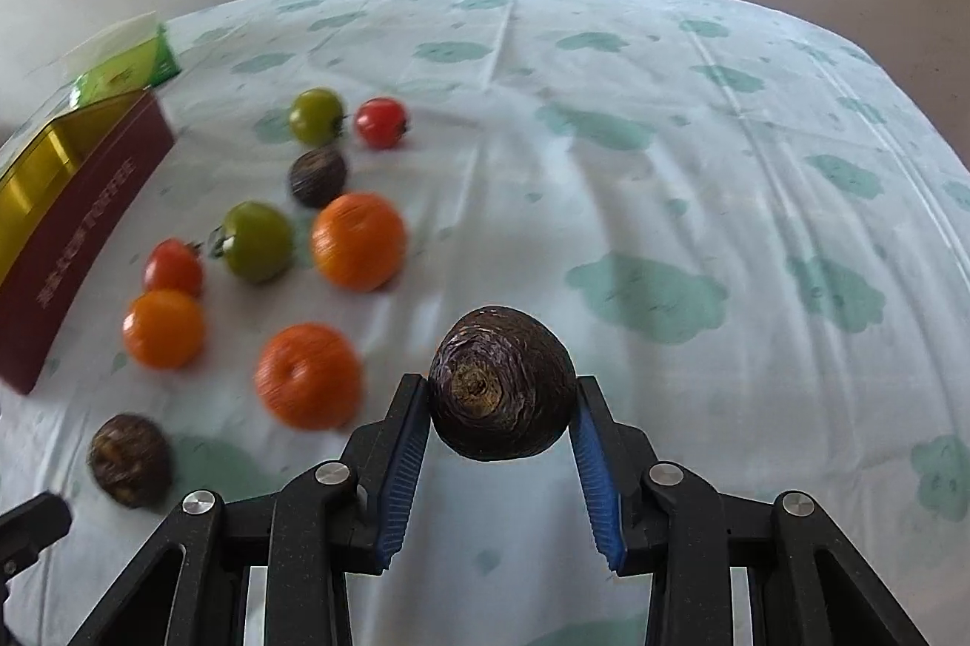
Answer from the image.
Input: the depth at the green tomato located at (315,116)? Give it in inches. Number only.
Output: 9.5
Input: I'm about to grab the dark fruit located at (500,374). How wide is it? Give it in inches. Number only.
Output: 1.5
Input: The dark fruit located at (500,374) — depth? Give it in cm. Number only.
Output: 10.6
